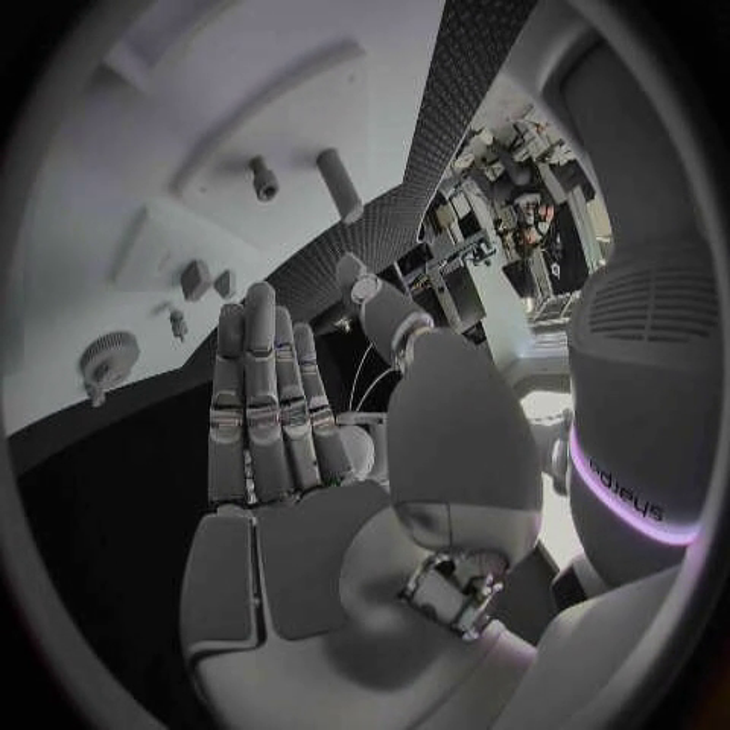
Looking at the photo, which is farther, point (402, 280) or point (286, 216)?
point (402, 280)

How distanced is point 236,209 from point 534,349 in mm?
4135

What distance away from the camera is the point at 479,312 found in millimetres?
1177

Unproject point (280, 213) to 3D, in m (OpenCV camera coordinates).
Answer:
(-0.066, -0.101, 0.147)

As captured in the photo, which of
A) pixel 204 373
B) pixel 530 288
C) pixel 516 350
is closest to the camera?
pixel 204 373

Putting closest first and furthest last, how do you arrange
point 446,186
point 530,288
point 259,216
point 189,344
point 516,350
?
point 259,216, point 189,344, point 446,186, point 530,288, point 516,350

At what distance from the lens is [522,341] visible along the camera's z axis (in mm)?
2867

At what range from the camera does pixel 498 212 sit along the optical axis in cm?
185.0

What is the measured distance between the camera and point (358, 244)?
0.333 metres

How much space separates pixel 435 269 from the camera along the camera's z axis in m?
1.087

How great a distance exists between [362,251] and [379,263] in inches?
6.73

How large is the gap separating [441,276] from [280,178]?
1.245 metres

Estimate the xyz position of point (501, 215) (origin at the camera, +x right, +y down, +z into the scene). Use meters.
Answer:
(1.692, -1.416, 1.847)

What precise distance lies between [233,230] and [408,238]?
17.17 inches

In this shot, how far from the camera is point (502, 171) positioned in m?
1.471

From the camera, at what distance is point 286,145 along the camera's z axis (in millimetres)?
91

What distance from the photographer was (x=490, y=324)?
2.945 m

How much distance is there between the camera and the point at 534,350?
280.0cm

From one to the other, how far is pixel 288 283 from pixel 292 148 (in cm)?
22.2

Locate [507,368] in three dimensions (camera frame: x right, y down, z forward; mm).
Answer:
(2663, 83, 3116)

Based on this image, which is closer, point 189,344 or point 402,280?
point 189,344

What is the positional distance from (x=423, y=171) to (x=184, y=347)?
1.235 feet

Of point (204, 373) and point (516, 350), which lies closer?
point (204, 373)
